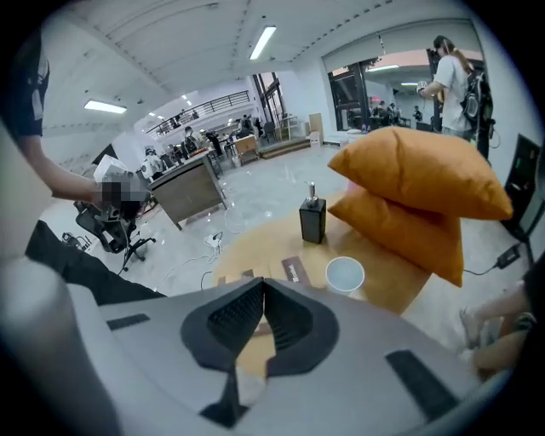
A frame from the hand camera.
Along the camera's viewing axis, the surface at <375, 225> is 268 millimetres out.
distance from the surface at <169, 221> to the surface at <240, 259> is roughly 2298 millimetres
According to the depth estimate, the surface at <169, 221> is 2006 millimetres from the camera.
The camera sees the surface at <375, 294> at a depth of 216 millimetres.
